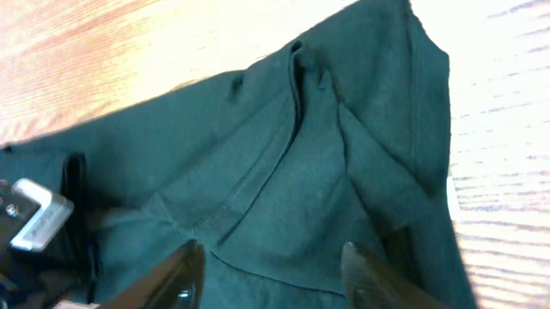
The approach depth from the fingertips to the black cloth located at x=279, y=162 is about 9.8 cm.
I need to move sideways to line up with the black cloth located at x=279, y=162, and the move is 0.4 cm right.
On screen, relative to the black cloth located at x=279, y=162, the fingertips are lower.
